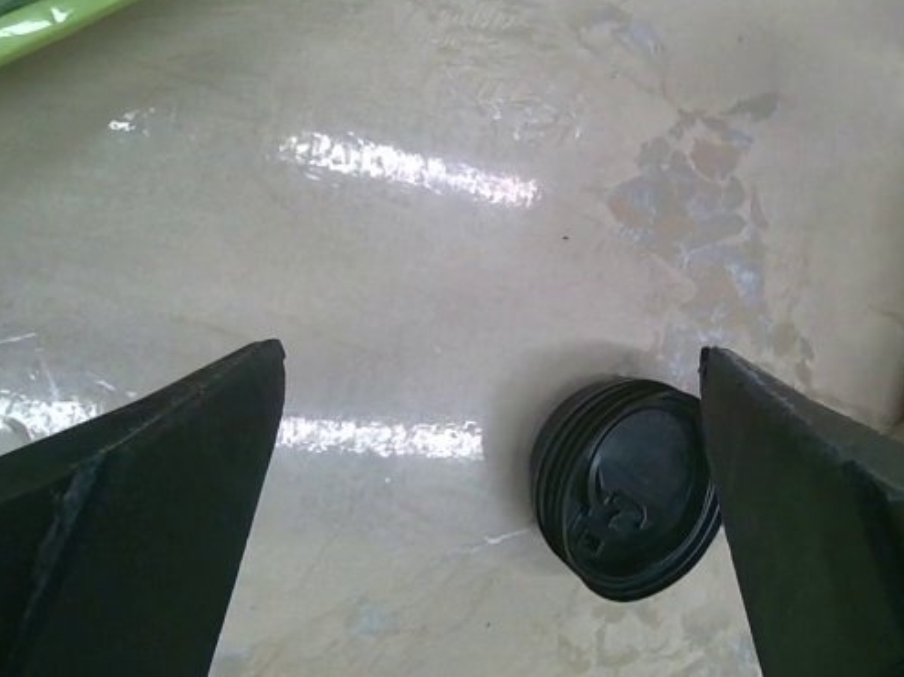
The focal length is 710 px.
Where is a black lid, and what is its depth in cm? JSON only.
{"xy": [623, 493], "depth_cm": 31.0}
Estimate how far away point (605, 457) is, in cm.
30.4
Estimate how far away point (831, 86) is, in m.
0.39
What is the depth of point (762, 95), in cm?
37.0
